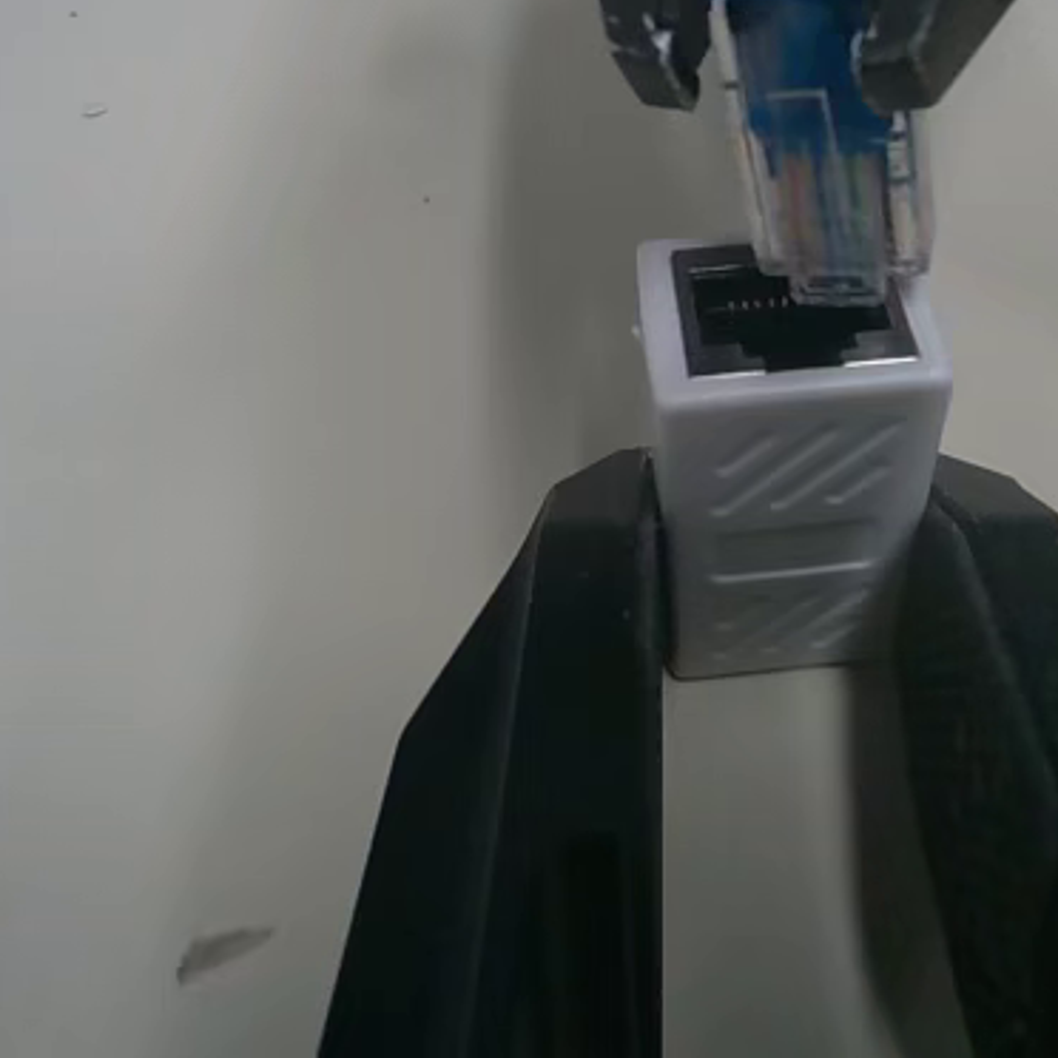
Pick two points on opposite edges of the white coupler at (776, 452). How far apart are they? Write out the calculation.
True size ~ 2.0 cm
Edge pixels: (655, 463), (939, 439)
Size in pixels = sqrt((939 - 655)**2 + (463 - 439)**2) = 285 px
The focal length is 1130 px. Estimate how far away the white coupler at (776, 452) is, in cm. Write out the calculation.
Depth = focal length * true size / size in pixels = 1130 * 2.0 / 285 = 7.9 cm
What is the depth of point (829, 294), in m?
0.075
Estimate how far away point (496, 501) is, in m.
0.111
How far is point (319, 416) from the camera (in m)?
0.119
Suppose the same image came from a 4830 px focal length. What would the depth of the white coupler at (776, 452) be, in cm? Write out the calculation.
Depth = focal length * true size / size in pixels = 4830 * 2.0 / 285 = 33.9 cm
